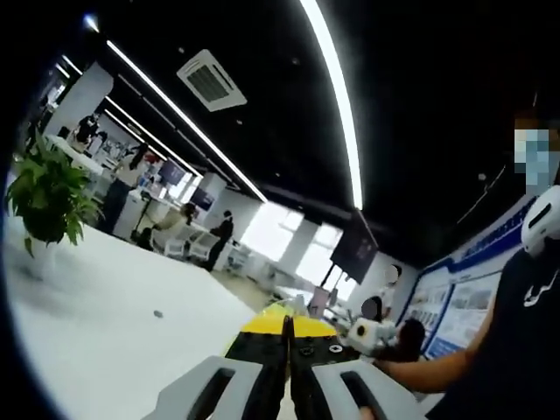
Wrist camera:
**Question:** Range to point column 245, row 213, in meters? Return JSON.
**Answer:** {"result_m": 5.55}

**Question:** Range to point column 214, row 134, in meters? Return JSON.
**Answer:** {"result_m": 3.48}

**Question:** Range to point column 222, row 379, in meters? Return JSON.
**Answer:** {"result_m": 0.04}

